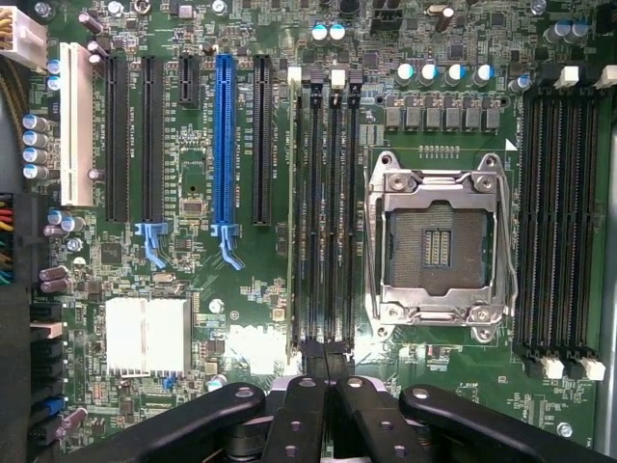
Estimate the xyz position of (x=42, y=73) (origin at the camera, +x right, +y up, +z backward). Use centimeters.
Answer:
(-15.0, 9.2, -21.3)

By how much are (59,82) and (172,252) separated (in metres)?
0.111

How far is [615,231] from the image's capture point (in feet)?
0.655

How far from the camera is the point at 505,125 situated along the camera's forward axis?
0.203 meters

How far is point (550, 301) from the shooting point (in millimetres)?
203

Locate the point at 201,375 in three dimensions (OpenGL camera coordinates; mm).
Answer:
(-61, -80, -217)

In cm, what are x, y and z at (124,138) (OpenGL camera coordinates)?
(-10.2, 5.5, -21.1)

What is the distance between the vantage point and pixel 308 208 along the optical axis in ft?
0.684

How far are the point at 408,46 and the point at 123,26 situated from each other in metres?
0.158

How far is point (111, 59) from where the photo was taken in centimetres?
20.2

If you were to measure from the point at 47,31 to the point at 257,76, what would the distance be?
0.125 m

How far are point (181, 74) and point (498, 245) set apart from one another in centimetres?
19.3

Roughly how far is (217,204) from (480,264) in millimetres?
146

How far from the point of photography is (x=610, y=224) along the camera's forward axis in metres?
0.201

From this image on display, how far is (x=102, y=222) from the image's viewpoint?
21.6cm

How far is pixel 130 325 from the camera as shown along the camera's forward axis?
20.6 centimetres

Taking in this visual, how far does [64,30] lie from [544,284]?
0.985 feet

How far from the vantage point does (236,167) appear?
0.693 ft
